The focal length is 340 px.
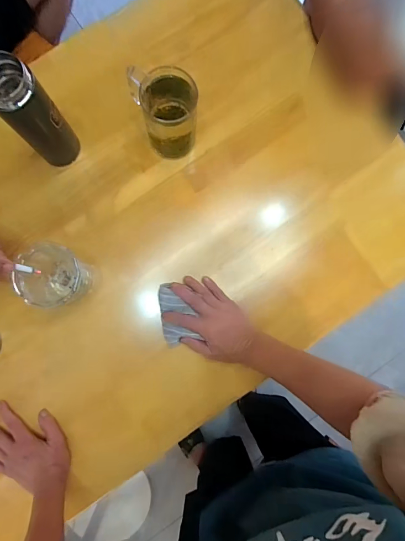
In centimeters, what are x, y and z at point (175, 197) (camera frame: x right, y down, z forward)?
(-4.8, -12.7, 59.9)

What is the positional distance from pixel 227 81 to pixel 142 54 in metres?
0.158

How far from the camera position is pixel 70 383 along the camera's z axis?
56.9cm

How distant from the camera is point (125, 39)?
61.0cm

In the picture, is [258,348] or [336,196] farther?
[336,196]

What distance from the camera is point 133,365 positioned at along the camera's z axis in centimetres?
58.5

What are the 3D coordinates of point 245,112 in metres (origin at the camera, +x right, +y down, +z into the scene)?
(0.076, -0.282, 0.615)

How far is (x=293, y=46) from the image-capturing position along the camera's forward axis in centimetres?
62.6

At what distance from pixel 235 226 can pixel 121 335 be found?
28.0 cm

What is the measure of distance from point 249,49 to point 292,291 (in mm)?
443

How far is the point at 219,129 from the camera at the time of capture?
1.996 ft

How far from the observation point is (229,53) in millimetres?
624

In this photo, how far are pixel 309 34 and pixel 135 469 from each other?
81.7 cm

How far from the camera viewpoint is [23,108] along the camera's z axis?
0.449 m

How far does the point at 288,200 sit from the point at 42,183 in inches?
17.17

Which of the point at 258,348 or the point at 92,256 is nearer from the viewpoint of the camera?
the point at 258,348

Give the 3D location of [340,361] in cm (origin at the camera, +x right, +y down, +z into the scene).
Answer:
(53.7, 35.5, 131.6)

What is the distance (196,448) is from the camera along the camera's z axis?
4.020 ft

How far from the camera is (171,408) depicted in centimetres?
57.6

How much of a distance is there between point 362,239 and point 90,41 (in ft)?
1.941
